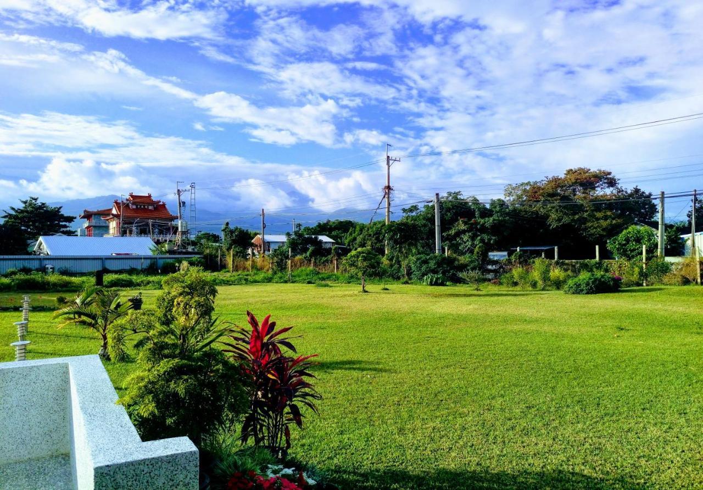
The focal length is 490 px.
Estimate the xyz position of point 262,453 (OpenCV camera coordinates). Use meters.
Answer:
(-0.59, 1.37, 3.20)

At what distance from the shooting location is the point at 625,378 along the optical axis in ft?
20.5

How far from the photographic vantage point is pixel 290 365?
3.53 m

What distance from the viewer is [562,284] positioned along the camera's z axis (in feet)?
62.2

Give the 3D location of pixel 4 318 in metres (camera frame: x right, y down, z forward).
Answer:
(-8.43, 1.78, 11.78)

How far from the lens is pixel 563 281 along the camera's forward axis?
751 inches

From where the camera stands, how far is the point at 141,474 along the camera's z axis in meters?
1.85

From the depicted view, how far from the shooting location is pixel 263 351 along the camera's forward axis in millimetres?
3531

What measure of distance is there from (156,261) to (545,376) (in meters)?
26.5

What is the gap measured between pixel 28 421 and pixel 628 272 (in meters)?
20.7

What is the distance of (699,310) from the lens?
480 inches

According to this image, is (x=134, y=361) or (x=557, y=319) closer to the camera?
(x=134, y=361)

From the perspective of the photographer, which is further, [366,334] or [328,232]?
[328,232]

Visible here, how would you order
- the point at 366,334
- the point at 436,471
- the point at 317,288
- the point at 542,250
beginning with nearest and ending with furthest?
1. the point at 436,471
2. the point at 366,334
3. the point at 317,288
4. the point at 542,250

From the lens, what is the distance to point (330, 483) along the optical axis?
3207mm

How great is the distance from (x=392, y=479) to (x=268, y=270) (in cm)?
2560

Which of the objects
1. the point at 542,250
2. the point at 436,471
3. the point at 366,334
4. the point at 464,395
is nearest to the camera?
the point at 436,471

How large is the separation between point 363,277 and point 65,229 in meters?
34.0

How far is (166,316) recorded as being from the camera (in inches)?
133

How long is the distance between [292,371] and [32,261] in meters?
27.3

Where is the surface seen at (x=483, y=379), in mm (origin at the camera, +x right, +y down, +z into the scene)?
(1697, 1732, 6266)

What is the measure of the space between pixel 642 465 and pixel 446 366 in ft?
10.7
